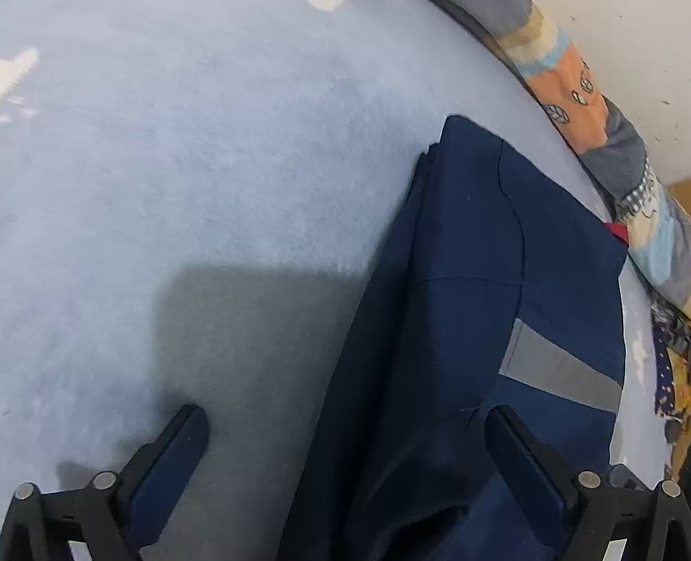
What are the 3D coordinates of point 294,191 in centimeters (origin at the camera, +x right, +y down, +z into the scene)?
(-2.4, -4.1, 15.2)

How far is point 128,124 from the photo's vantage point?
119 mm

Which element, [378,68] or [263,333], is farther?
[378,68]

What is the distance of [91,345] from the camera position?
0.300 feet

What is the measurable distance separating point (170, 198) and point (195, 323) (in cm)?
5.3

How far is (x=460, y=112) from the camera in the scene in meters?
0.27

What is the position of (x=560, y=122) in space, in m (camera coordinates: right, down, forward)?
(0.380, -0.294, 0.465)

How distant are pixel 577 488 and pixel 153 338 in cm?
13.6

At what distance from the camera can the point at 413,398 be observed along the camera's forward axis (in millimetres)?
103

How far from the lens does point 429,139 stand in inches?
8.87

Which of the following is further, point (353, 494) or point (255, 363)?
point (255, 363)

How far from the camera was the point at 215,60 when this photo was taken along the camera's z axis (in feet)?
0.50

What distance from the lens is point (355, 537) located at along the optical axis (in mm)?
85

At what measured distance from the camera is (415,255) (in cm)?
12.7

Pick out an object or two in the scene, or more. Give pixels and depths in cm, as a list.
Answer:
- soft bed sheet [132,192]: 11.4 cm
- blue bedsheet [132,165]: 11.6 cm

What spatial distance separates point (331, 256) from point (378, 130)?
10.0 centimetres

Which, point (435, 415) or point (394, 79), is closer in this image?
point (435, 415)

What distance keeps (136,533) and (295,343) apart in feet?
0.30
